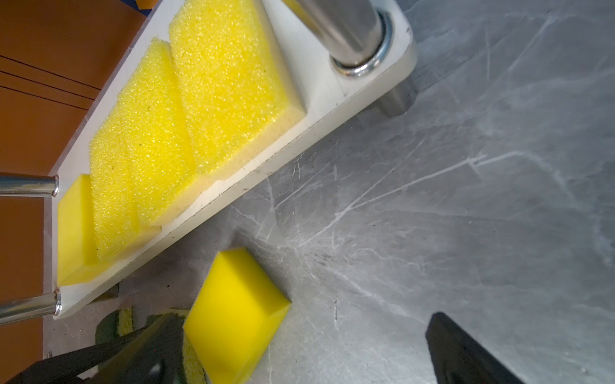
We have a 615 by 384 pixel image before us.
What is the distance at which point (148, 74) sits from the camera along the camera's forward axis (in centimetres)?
18.2

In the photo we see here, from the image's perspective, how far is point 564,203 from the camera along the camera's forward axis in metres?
0.121

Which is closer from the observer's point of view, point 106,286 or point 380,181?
point 380,181

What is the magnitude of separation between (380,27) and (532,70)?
3.68 inches

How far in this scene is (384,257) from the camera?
0.167 meters

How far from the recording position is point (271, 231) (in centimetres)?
22.2

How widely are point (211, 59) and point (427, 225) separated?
15.9 centimetres

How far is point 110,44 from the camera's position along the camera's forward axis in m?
0.445

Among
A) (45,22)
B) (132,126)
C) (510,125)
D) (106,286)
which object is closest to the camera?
(510,125)

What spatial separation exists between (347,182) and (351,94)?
7.9cm

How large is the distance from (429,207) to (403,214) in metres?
0.016

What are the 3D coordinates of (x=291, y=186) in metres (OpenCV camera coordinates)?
(-0.014, -0.005, 0.213)

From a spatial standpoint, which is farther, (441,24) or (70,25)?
(70,25)

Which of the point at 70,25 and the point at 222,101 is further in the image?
the point at 70,25

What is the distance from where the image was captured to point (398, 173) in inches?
6.50

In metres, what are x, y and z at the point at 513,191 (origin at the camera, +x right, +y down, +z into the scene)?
(0.110, -0.001, 0.132)

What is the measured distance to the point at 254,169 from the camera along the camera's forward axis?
14.9cm

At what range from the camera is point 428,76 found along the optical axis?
0.517 ft

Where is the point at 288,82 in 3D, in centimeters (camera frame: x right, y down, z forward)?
(-1.0, -5.2, 12.5)

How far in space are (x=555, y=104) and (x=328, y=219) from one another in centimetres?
14.3

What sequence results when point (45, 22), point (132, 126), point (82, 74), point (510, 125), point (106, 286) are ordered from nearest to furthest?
1. point (510, 125)
2. point (132, 126)
3. point (106, 286)
4. point (45, 22)
5. point (82, 74)

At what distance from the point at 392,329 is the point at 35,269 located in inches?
33.95

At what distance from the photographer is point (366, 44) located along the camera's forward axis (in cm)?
10.1
